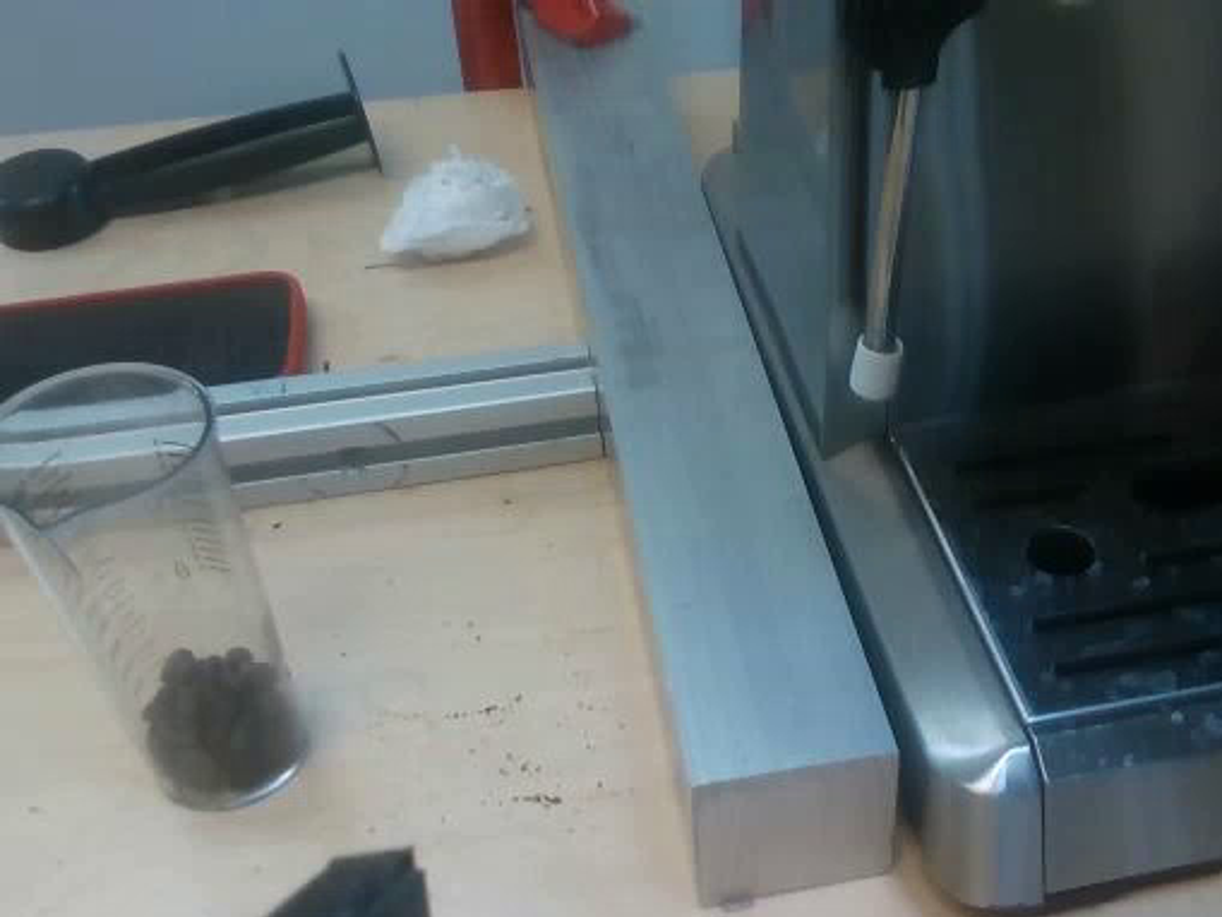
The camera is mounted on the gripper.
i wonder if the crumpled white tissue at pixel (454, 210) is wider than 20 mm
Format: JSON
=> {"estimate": true}
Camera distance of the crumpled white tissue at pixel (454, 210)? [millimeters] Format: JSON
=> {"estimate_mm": 558}
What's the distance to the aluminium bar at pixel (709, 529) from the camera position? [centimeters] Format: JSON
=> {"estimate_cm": 39.6}
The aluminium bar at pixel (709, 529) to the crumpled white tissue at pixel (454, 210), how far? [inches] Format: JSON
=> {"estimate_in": 9.2}
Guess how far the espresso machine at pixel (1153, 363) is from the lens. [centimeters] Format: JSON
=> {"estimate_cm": 42.3}
